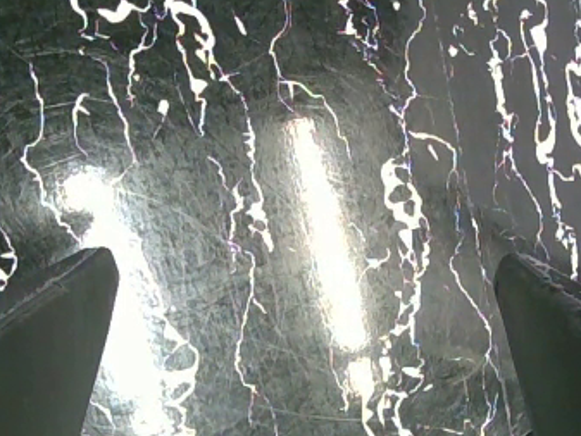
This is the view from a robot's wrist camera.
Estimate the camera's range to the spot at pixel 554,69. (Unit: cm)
45.2
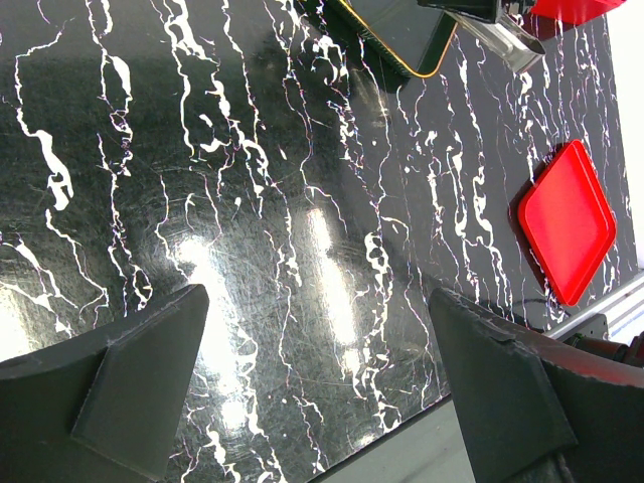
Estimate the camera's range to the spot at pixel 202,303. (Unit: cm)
14.6
